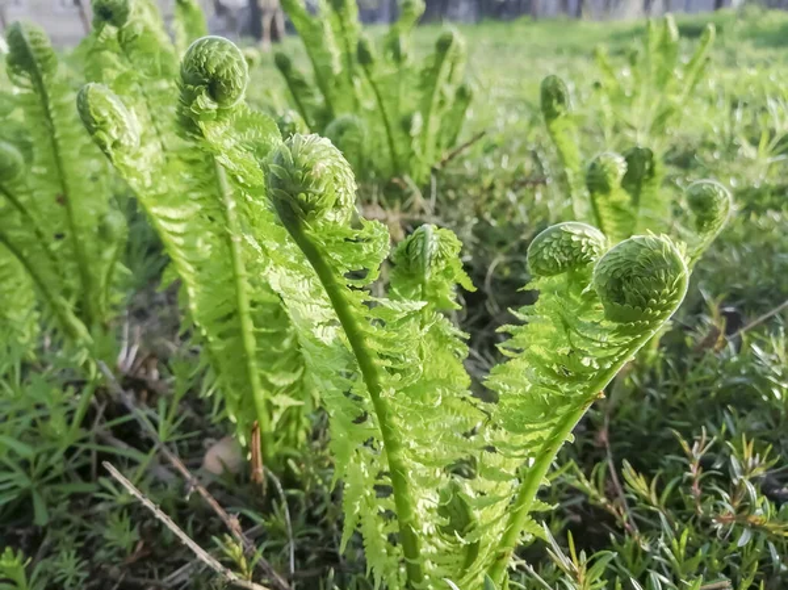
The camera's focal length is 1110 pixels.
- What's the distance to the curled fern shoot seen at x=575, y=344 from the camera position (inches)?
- 17.0 in
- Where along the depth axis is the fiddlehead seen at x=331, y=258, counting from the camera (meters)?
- 0.405 m
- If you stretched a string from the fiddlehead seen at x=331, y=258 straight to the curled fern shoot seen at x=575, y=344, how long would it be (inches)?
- 4.1 in
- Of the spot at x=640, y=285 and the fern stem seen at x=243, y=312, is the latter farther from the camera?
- yes
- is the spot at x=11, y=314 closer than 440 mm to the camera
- no
